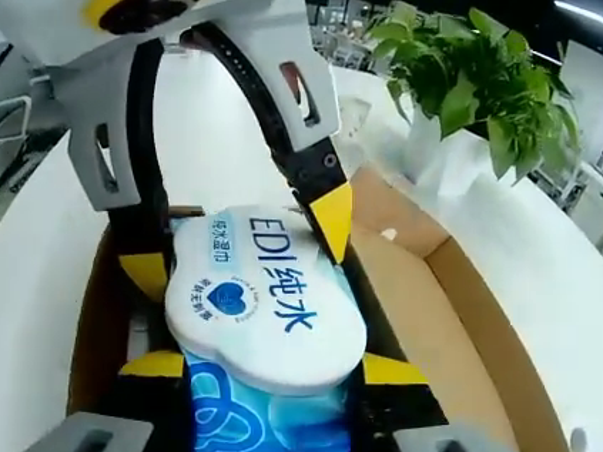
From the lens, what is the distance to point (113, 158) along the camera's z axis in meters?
0.095

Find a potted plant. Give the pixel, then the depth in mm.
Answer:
(459, 81), 309 mm

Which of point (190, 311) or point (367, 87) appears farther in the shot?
point (367, 87)

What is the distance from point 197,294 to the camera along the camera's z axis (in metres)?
0.104

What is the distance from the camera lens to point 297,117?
0.346 ft

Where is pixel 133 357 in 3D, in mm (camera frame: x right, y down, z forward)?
(-102, 84, 154)

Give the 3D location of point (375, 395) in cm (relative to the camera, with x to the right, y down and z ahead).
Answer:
(2.3, 5.0, 7.7)

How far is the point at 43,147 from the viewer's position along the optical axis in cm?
128.5

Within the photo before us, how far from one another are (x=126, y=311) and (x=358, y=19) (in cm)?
665.5

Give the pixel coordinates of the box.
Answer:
(431, 331)

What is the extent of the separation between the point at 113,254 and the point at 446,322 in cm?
26.5

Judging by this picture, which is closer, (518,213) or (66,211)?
(66,211)

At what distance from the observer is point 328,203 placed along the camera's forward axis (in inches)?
5.02

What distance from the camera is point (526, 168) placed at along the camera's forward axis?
383 millimetres

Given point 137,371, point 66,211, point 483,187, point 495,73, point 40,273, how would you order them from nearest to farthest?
point 137,371 < point 40,273 < point 66,211 < point 495,73 < point 483,187

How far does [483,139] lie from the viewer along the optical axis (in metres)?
0.372

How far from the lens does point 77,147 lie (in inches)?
3.48

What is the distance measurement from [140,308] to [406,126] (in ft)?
2.579

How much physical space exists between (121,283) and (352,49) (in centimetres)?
566.1
